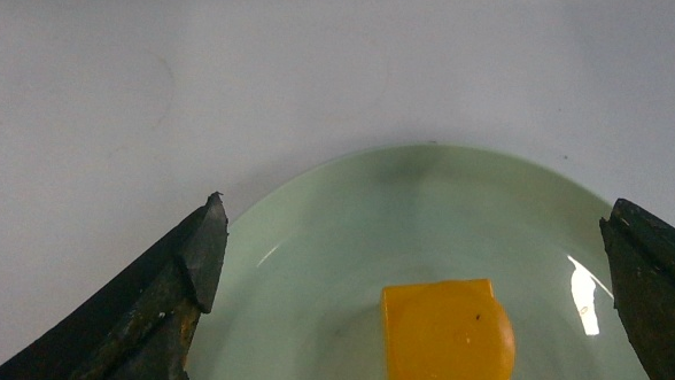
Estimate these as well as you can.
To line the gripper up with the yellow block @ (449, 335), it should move 0.01 m to the right and 0.02 m down.
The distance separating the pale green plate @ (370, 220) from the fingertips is 0.07 m.
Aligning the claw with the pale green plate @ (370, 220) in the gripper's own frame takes 0.01 m to the left and 0.04 m down.
